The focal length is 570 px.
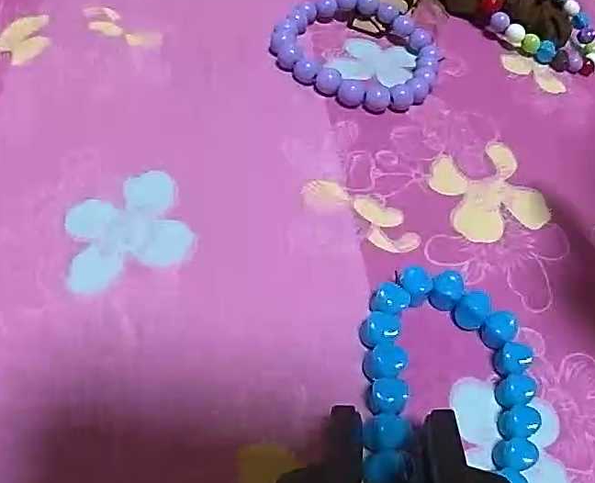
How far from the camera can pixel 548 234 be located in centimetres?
18.1

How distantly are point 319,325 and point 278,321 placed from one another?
1.1 cm

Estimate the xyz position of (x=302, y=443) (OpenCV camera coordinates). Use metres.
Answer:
(0.000, 0.047, 0.126)

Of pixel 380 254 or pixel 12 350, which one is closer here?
pixel 12 350

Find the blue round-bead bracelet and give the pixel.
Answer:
[448,375]

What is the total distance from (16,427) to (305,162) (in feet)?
0.38

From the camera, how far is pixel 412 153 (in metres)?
0.19

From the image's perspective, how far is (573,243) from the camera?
0.18m

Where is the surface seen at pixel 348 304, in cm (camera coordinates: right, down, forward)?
(1.4, 1.7, 15.1)

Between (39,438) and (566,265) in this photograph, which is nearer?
(39,438)

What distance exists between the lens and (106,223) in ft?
0.50

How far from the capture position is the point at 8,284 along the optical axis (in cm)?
13.6

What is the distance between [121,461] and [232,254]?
0.205ft

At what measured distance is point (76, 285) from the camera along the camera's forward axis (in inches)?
5.52

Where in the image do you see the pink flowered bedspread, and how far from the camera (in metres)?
(175, 136), 0.176 metres

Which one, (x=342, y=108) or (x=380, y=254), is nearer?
(x=380, y=254)

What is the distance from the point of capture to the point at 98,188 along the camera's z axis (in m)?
0.16

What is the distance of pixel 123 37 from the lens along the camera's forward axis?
20.2 cm

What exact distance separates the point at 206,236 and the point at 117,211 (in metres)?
0.03
